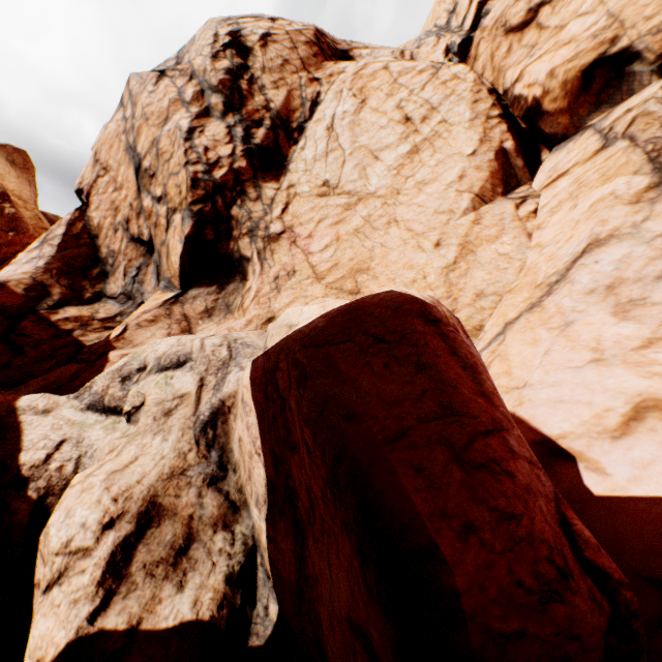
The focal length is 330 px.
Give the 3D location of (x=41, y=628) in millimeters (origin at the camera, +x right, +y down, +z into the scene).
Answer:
(-3101, 3190, 3551)

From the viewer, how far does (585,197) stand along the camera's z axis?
8.48 m

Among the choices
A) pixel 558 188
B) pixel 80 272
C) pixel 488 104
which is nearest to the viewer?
pixel 558 188

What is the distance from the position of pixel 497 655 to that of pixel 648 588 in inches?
103

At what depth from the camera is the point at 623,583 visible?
1.78 m

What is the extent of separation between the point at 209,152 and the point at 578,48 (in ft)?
47.5

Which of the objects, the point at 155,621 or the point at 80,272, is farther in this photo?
the point at 80,272

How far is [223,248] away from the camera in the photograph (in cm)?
1497

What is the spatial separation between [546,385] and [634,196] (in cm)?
540

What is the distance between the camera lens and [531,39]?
14.0 m

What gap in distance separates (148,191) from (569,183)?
59.9ft

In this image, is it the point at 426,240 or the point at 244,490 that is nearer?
the point at 244,490

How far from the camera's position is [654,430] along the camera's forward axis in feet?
12.7

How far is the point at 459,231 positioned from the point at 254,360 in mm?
8738

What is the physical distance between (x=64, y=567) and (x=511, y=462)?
491 cm

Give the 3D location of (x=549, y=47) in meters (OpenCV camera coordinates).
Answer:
(8.09, -10.50, 12.24)

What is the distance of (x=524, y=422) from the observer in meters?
5.05

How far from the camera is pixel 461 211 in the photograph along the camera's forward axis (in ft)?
35.4

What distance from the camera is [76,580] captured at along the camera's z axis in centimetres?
365

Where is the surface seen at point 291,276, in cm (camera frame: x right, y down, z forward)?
(-151, -206, 1257)

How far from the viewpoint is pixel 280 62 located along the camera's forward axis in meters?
17.6

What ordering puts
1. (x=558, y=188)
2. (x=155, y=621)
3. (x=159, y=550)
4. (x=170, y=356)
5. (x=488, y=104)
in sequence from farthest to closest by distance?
1. (x=488, y=104)
2. (x=558, y=188)
3. (x=170, y=356)
4. (x=159, y=550)
5. (x=155, y=621)

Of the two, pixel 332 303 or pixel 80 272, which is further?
pixel 80 272
